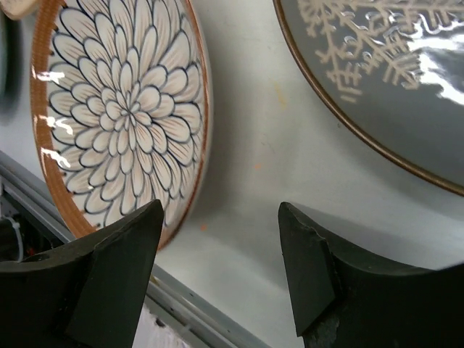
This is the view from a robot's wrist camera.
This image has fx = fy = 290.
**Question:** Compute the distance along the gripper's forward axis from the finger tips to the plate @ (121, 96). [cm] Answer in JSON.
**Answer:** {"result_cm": 10.9}

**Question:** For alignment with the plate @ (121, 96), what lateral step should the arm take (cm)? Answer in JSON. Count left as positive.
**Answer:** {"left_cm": 8.2}

